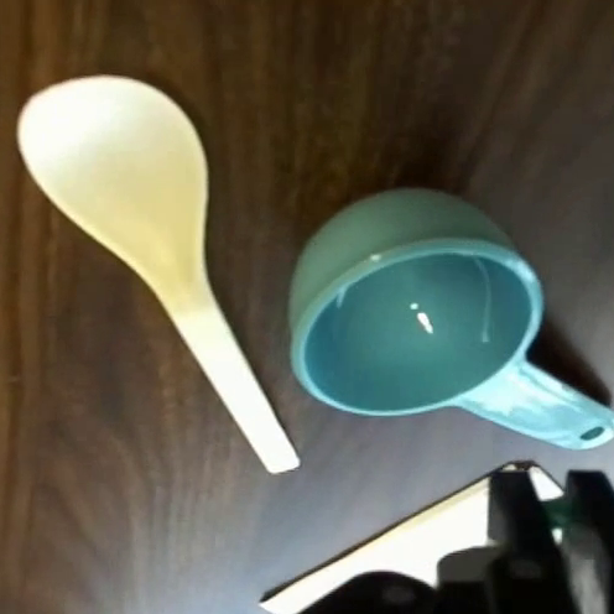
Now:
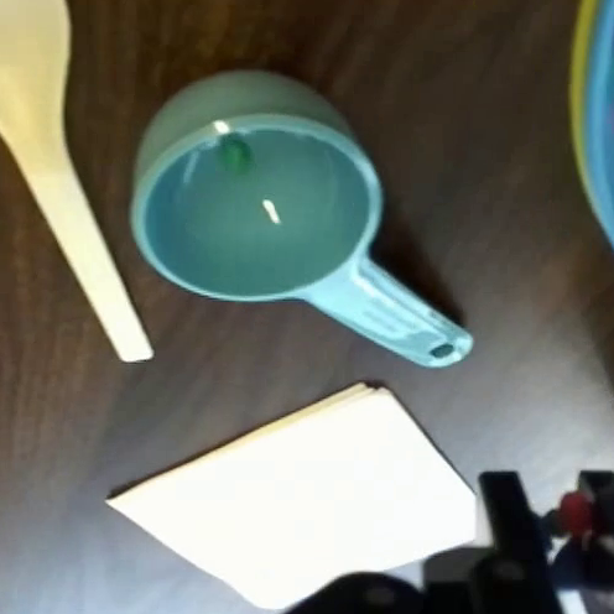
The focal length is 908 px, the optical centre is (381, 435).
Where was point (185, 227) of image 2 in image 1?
[342, 354]
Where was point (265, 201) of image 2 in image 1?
[410, 308]
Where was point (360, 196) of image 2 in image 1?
[521, 303]
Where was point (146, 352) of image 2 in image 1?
[293, 462]
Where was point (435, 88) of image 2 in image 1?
[576, 170]
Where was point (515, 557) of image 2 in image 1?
on the gripper
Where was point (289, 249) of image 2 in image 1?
[445, 362]
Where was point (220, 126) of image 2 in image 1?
[377, 259]
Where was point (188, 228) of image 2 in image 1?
[346, 355]
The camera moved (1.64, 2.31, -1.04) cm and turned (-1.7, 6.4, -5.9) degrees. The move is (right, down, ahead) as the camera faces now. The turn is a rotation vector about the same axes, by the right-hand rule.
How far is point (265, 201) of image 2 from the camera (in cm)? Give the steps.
In image 1: (410, 308)
Lens distortion: small
Without the rotation = (410, 308) rotated by (1.7, -6.4, 5.9) degrees = (323, 279)
Disparity in y = 279 − 201 = 78 px
Pixels from centre = 279 − 435 = -156 px
Depth = (focal length × move down − pixels from centre × move ahead) ÷ disparity = (908 × 2.31 − (-156) × (-1.04)) ÷ 78 = (2097.48 − 162.24) ÷ 78 = 1935.24 ÷ 78 = 24.8 cm
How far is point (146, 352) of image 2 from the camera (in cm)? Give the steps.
In image 1: (293, 462)
Lens distortion: small
Without the rotation = (293, 462) rotated by (1.7, -6.4, 5.9) degrees = (188, 421)
Disparity in y = 421 − 352 = 69 px
Pixels from centre = 421 − 435 = -14 px
Depth = (focal length × move down − pixels from centre × move ahead) ÷ disparity = (908 × 2.31 − (-14) × (-1.04)) ÷ 69 = (2097.48 − 14.56) ÷ 69 = 2082.92 ÷ 69 = 30.2 cm
